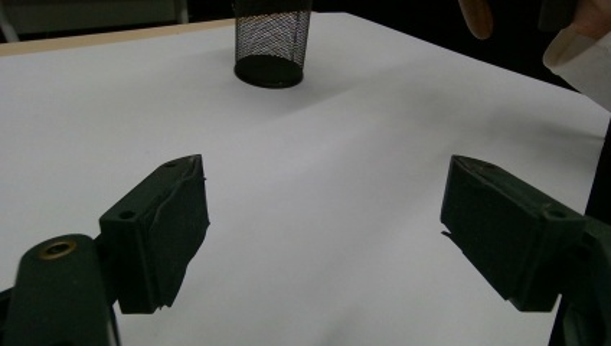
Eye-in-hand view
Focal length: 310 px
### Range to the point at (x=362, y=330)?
Its depth is about 15.9 cm.

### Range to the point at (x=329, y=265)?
Its depth is about 18.6 cm.

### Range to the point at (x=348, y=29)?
Its depth is about 57.9 cm.

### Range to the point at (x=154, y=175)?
Its depth is about 8.6 cm.

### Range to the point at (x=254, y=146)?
Its depth is about 26.6 cm.

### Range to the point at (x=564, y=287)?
Its depth is about 6.9 cm.

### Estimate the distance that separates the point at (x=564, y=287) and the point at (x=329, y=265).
About 12.8 cm.

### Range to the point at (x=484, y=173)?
It's about 8.7 cm away.

